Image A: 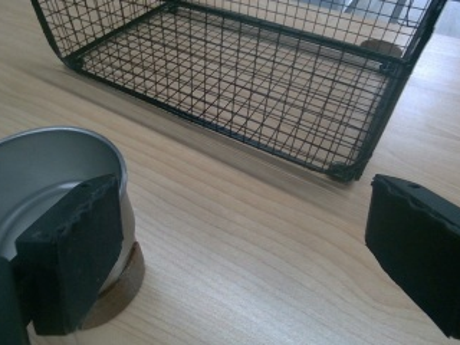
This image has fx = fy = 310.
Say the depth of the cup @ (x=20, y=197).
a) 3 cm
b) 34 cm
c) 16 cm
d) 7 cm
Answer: c) 16 cm
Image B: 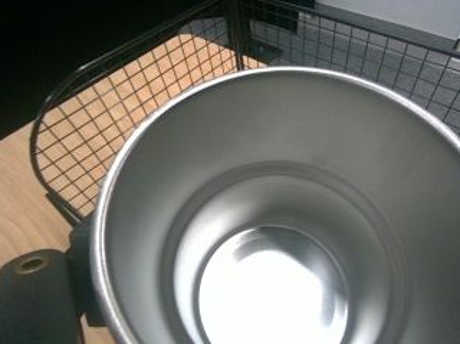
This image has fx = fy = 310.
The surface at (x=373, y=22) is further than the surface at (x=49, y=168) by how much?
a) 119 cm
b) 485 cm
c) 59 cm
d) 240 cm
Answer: a) 119 cm
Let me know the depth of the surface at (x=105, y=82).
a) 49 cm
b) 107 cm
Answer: a) 49 cm
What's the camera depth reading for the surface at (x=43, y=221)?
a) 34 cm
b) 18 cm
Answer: a) 34 cm
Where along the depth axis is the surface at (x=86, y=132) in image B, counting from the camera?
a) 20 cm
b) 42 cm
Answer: b) 42 cm
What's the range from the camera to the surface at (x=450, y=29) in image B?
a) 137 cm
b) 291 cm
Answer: a) 137 cm
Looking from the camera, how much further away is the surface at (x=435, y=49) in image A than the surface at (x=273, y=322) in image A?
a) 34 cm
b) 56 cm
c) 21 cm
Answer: c) 21 cm
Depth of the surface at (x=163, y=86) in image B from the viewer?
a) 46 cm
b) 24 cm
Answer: a) 46 cm
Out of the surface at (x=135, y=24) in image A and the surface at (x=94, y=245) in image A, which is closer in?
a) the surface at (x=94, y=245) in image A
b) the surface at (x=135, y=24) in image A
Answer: a) the surface at (x=94, y=245) in image A
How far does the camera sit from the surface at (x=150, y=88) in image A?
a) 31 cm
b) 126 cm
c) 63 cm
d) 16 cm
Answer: a) 31 cm
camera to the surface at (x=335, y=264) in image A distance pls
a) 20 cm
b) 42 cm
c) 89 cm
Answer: a) 20 cm
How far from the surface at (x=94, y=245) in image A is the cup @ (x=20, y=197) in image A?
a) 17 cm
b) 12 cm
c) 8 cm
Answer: b) 12 cm
